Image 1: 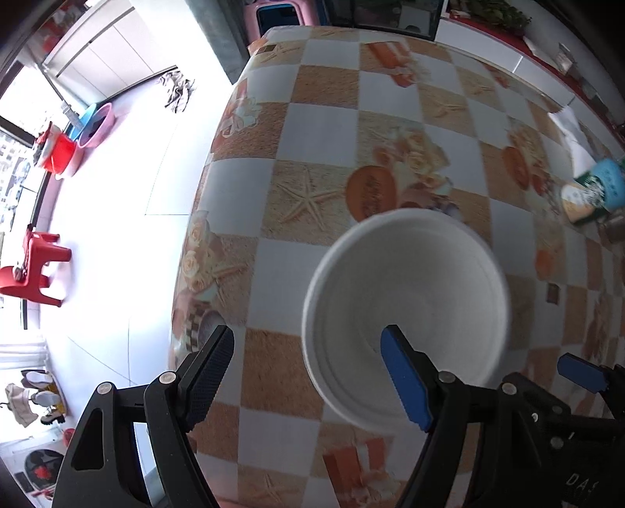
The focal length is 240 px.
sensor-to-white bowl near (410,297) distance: 16 centimetres
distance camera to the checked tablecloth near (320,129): 18 centimetres
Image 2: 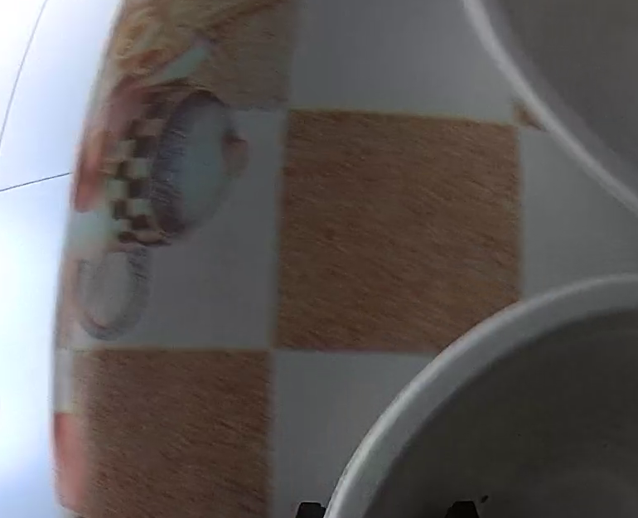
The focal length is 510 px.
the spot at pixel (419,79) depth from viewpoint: 14 centimetres
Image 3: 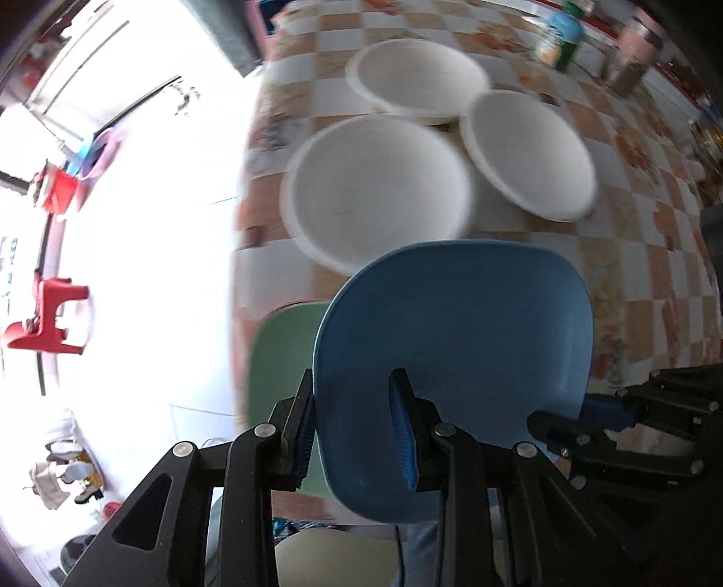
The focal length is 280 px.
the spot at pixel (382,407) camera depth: 12 centimetres
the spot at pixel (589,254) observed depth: 21 centimetres
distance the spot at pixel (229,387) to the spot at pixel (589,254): 102 centimetres
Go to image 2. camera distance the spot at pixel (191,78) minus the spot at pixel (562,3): 2 centimetres
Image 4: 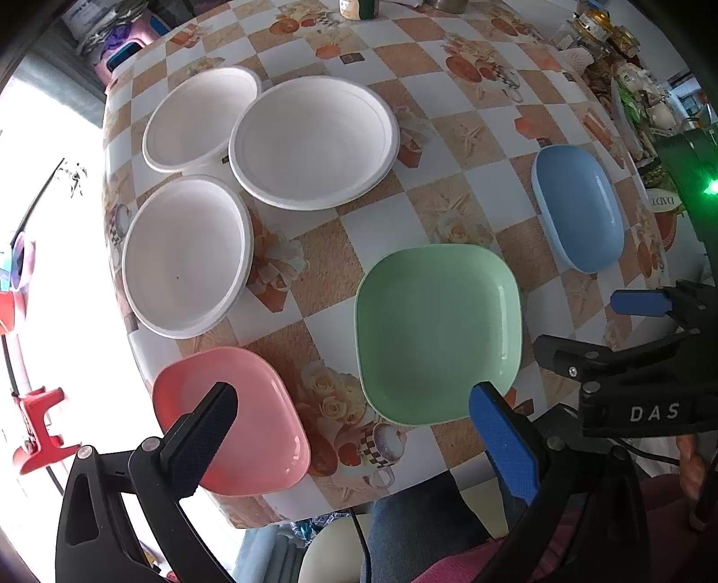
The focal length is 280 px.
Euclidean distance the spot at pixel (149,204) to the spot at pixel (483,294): 31 centimetres
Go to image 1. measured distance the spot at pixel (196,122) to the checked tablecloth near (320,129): 107 centimetres
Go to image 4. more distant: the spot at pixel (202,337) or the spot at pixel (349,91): the spot at pixel (202,337)
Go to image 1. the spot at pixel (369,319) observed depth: 16 centimetres
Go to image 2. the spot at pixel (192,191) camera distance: 14 centimetres
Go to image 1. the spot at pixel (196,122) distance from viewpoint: 91 centimetres
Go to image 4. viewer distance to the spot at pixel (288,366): 23 centimetres
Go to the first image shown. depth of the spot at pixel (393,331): 10 centimetres
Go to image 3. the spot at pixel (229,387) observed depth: 88 centimetres
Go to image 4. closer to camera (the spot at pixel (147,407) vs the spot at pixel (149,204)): the spot at pixel (149,204)
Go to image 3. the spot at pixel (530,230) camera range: 23 centimetres
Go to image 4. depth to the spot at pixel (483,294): 23 centimetres
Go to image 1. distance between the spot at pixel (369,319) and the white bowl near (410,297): 3 centimetres
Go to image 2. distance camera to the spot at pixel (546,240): 12 centimetres
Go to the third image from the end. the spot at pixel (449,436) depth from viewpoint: 9 centimetres
